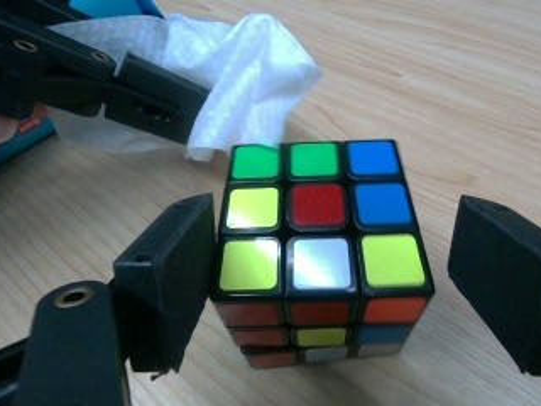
<question>What distance separates pixel (x=131, y=110) from the camera? (in inches)</question>
<answer>Depth: 5.1in.</answer>
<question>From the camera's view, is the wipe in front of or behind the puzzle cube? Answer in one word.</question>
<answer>Behind</answer>
<question>Range to the wipe at (x=235, y=76)? (in inches)</question>
<answer>It's about 5.1in away.</answer>
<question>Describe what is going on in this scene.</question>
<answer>A scrambled puzzle cube rests on a light wood-grain surface, with black gripper jaws on either side of it. Another black gripper holds a crumpled wipe near the cube, and part of something blue shows at the upper left.</answer>
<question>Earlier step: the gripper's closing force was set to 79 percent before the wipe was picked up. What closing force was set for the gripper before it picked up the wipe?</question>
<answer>The closing force was set to 79 percent.</answer>
<question>Estimate depth: the cube at (x=320, y=246). (in inches)</question>
<answer>The depth is 3.2in.</answer>
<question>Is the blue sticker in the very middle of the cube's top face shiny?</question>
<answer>The middle sticker is red, not blue.</answer>
